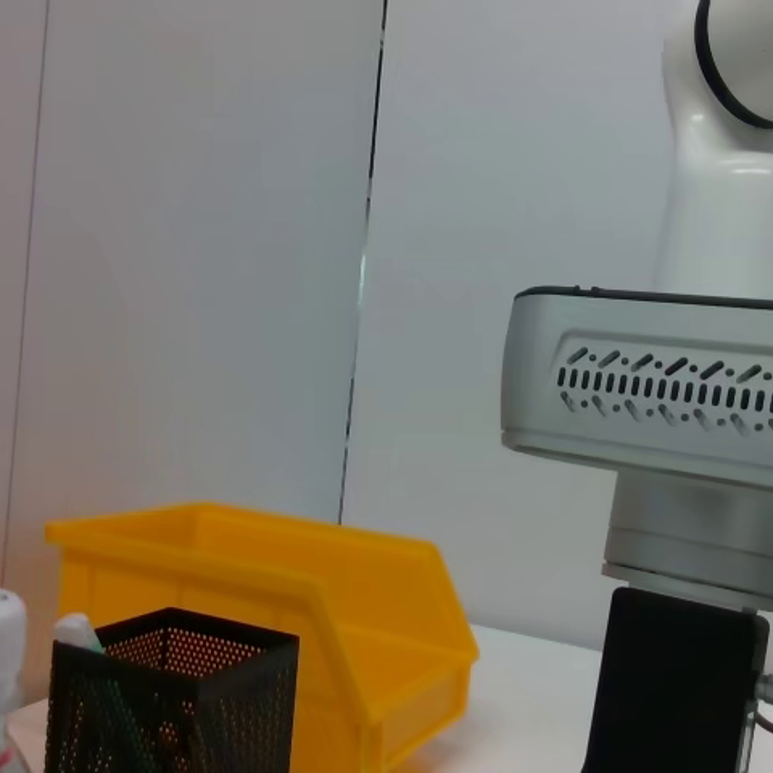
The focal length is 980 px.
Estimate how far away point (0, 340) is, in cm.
57.6
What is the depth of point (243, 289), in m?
0.78
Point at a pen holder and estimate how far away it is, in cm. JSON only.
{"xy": [189, 693], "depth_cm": 35.5}
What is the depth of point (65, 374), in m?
0.62
